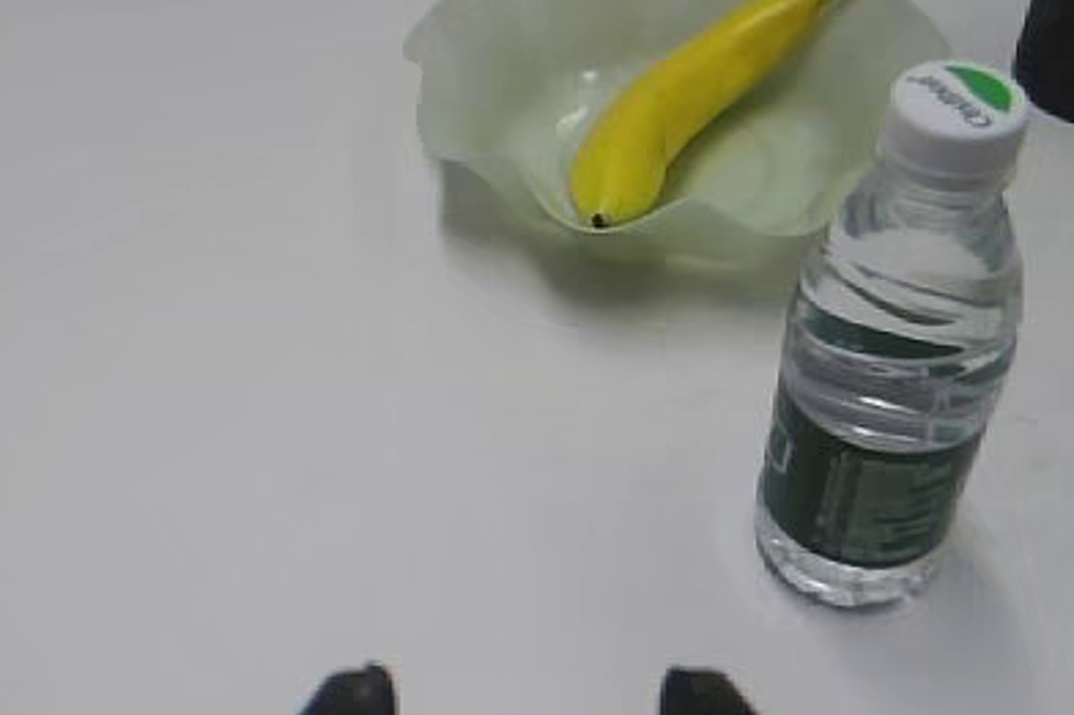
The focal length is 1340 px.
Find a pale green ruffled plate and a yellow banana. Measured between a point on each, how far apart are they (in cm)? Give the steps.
Pale green ruffled plate: pixel (478, 102), depth ≈ 57.1 cm
Yellow banana: pixel (710, 80), depth ≈ 55.0 cm
Difference in the image plane ≈ 9.5 cm
Depth difference = 57.1 - 55.0 = 2.1 cm
Straight-line distance = sqrt(difference in the image plane^2 + depth difference^2) = sqrt(9.5^2 + 2.1^2) = 9.7 cm
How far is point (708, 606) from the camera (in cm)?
42.1
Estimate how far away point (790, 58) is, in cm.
57.7
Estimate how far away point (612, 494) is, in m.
0.45
